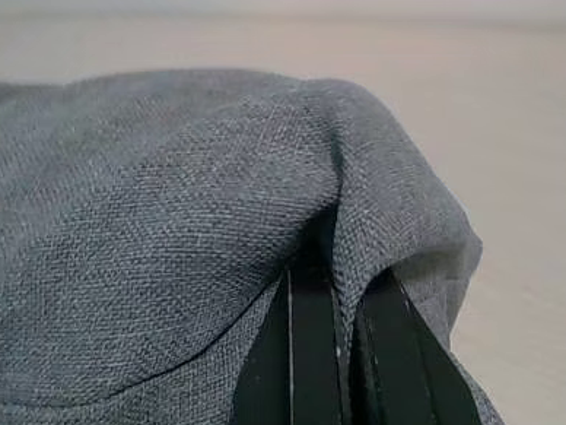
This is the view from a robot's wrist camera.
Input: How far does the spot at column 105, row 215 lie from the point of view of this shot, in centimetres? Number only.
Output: 9.8
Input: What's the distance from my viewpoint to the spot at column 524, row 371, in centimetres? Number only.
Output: 48.0
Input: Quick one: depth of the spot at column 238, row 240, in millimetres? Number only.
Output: 95
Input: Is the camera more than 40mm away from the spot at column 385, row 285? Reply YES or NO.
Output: YES
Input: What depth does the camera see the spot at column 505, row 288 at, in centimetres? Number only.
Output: 54.0
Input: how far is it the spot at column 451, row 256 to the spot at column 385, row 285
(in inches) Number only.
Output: 1.3
